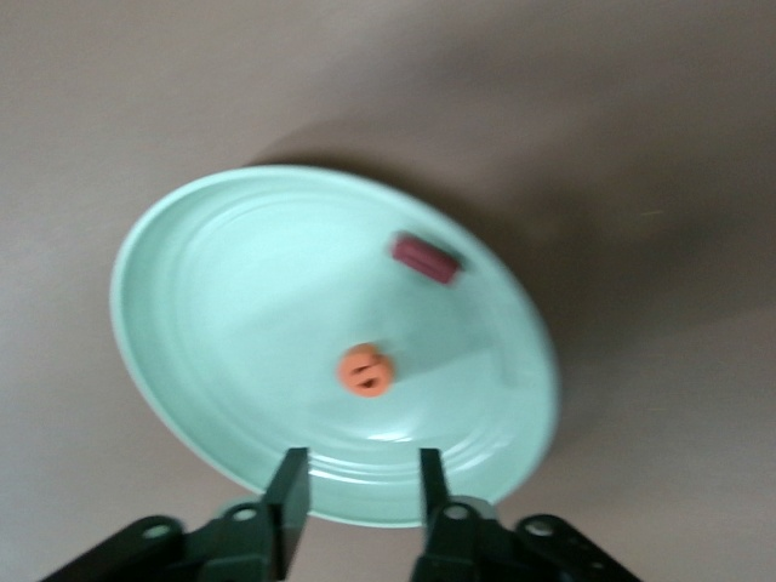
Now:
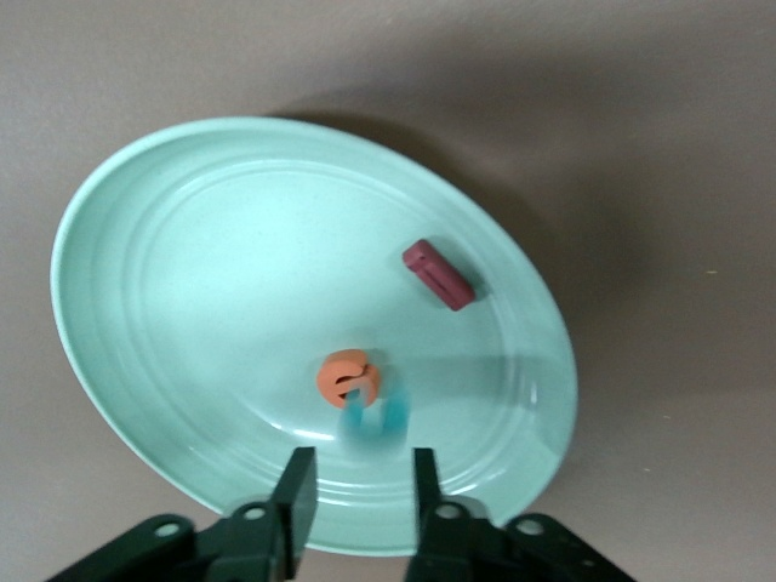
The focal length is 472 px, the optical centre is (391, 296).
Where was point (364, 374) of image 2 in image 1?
[377, 362]
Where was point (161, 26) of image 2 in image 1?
[155, 111]
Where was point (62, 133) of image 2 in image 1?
[104, 211]
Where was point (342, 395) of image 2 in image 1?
[360, 384]
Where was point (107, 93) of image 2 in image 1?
[129, 172]
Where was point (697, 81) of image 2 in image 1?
[587, 49]
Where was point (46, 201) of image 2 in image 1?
[104, 267]
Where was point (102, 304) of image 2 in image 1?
[158, 341]
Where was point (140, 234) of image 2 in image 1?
[173, 278]
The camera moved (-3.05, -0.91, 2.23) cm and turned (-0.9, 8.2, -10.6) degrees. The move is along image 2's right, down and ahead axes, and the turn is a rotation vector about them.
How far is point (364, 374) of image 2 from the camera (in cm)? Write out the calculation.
Match in image 1: (377, 362)
Lens distortion: small
Corrected for the turn = (377, 362) rotated by (0.9, -8.2, 10.6) degrees = (298, 345)
Shift in x = 298 - 364 = -66 px
Pixels from centre = 298 - 391 = -93 px
Depth = (focal length × move right - pixels from centre × move ahead) / shift = (472 × (-3.05) - (-93) × 2.23) / (-66) = (-1439.6 - (-207.39)) / (-66) = -1232.21 / (-66) = 18.7 cm
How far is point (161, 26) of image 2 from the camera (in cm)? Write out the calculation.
Match in image 1: (155, 111)
Lens distortion: small
Corrected for the turn = (155, 111) rotated by (0.9, -8.2, 10.6) degrees = (106, 36)
Shift in x = 106 - 161 = -55 px
Pixels from centre = 106 - 391 = -285 px
Depth = (focal length × move right - pixels from centre × move ahead) / shift = (472 × (-3.05) - (-285) × 2.23) / (-55) = (-1439.6 - (-635.55)) / (-55) = -804.05 / (-55) = 14.6 cm
